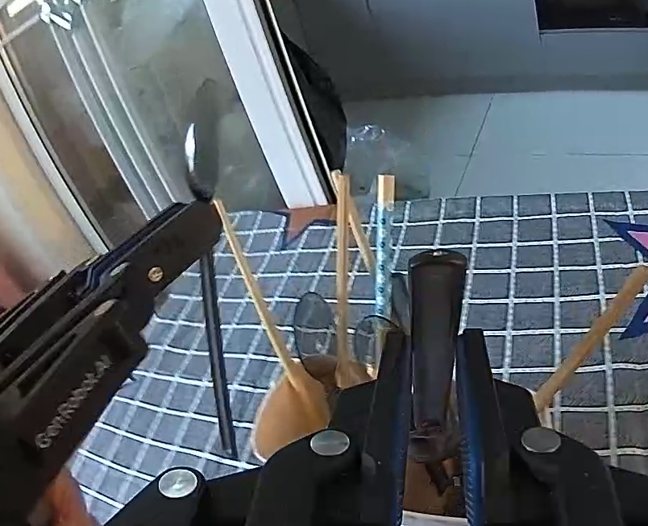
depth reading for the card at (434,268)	Not in the image
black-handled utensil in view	Yes
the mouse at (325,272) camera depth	Not found
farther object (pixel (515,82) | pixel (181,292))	Pixel (515,82)
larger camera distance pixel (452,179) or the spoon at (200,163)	Pixel (452,179)
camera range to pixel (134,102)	71.9 centimeters
